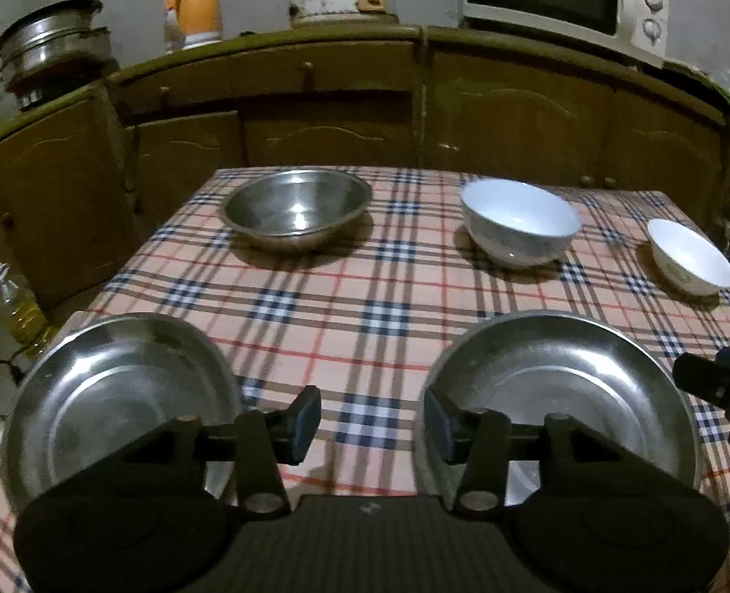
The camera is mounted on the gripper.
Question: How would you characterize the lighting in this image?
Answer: Rather dim indoor lighting

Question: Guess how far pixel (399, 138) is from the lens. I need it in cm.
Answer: Roughly 68 cm

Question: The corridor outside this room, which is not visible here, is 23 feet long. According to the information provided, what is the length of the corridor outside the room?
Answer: 23 feet

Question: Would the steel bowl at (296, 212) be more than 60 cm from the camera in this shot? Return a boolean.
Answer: False

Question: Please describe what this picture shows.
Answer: Three metal basins and two white bowls rest on a table with a plaid covering, with wooden cabinets behind it and black gripper parts in the foreground.

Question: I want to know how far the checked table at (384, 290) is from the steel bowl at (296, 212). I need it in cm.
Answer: Roughly 16 cm

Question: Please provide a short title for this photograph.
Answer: Bowls and Basins on a Plaid Tablecloth

